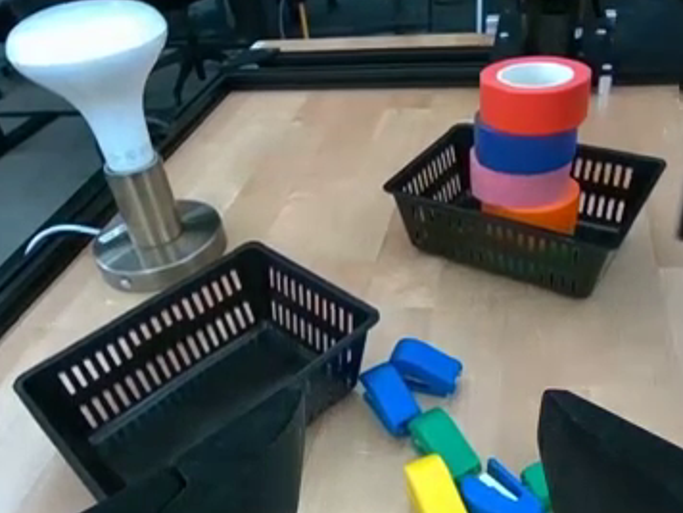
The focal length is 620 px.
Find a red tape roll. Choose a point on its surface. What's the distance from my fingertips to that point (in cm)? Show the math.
Where the fingertips would meet: pixel (419, 418), depth ≈ 11.0 cm
Red tape roll: pixel (534, 87), depth ≈ 34.5 cm
Ahead = object depth - fingertip depth = 34.5 - 11.0 = 23.5 cm
Right of the fingertips ≈ 8.6 cm
Down from the fingertips ≈ -14.3 cm
Total distance = √(ahead² + right² + down²) = √(23.5² + 8.6² + (-14.3)²) = 28.8 cm
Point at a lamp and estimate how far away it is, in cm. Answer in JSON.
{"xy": [85, 45], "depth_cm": 36.1}
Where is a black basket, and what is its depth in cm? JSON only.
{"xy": [551, 260], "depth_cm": 38.5}
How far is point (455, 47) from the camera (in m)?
0.74
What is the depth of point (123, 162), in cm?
42.3
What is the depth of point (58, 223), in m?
0.52
